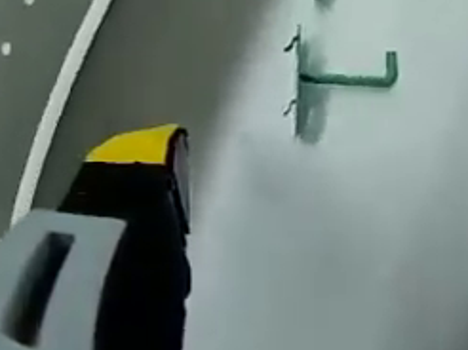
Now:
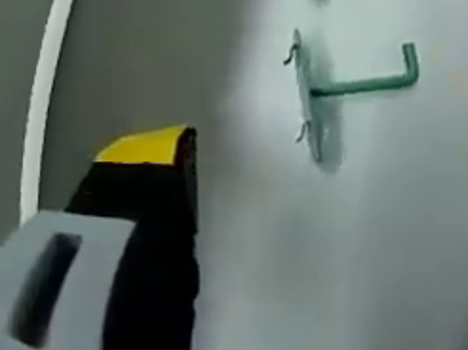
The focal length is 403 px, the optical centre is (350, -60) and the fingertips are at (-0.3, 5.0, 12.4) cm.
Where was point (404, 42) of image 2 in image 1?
[388, 50]
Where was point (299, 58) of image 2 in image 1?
[298, 48]
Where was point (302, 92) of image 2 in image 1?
[294, 76]
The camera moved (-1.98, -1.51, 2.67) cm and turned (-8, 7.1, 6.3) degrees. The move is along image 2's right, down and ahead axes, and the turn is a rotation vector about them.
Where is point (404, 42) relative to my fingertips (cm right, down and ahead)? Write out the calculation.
In image 1: (388, 50)
Lens distortion: small
Corrected for the turn = (388, 50) rotated by (8, -7.1, -6.3) degrees = (346, -11)
Parallax in x = 346 - 404 = -58 px
Pixels from centre = 346 - 350 = -4 px
Depth = (focal length * move right - pixels from centre * move ahead) / parallax = (403 * (-1.98) - (-4) * 2.67) / (-58) = (-797.94 - (-10.68)) / (-58) = -787.26 / (-58) = 13.6 cm
Right of the camera = (x - centre x) * depth / focal length = (404 - 350) * 13.6 / 403 = 1.8 cm
Down from the camera = (y - centre y) * depth / focal length = (42 - (-60)) * 13.6 / 403 = 3.4 cm
Offset = (right, down, depth) - fingertips = (1.8, 3.4, 13.6) - (-0.3, 5.0, 12.4) = (2.1, -1.6, 1.2) cm
Between the fingers? maybe
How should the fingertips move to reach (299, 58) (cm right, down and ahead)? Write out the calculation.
In image 1: (298, 48)
Lens distortion: small
Corrected for the turn = (298, 48) rotated by (8, -7.1, -6.3) degrees = (258, -1)
Parallax in y = -1 - 58 = -59 px
Pixels from centre = -1 - (-60) = 59 px
Depth = (focal length * move down - pixels from centre * move ahead) / parallax = (403 * (-1.51) - 59 * 2.67) / (-59) = (-608.53 - 157.53) / (-59) = -766.06 / (-59) = 13.0 cm
Right of the camera = (x - centre x) * depth / focal length = (299 - 350) * 13.0 / 403 = -1.6 cm
Down from the camera = (y - centre y) * depth / focal length = (58 - (-60)) * 13.0 / 403 = 3.8 cm
Offset = (right, down, depth) - fingertips = (-1.6, 3.8, 13.0) - (-0.3, 5.0, 12.4) = (-1.3, -1.2, 0.6) cm
Between the fingers? maybe
